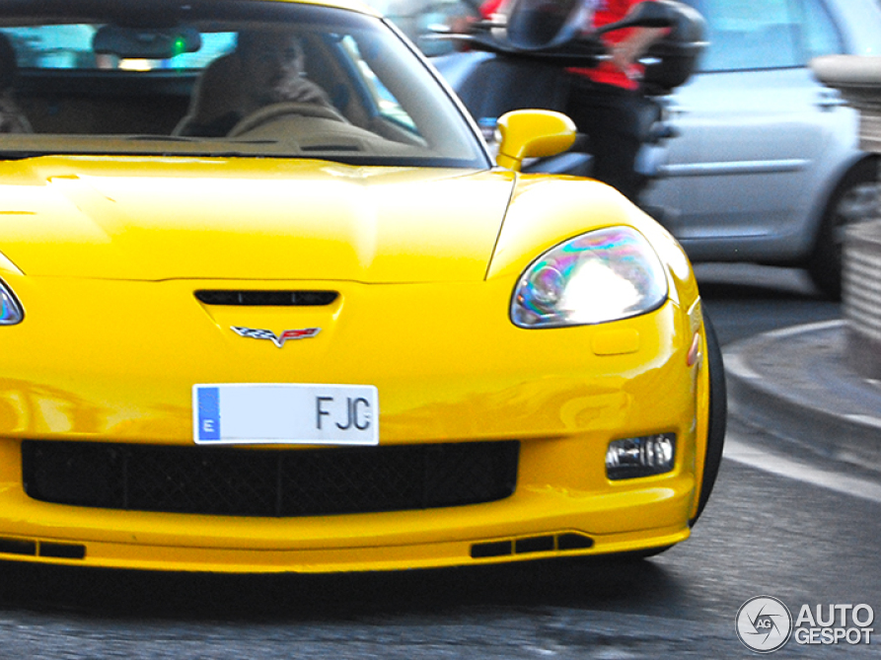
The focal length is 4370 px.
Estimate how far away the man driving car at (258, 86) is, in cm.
1030.5
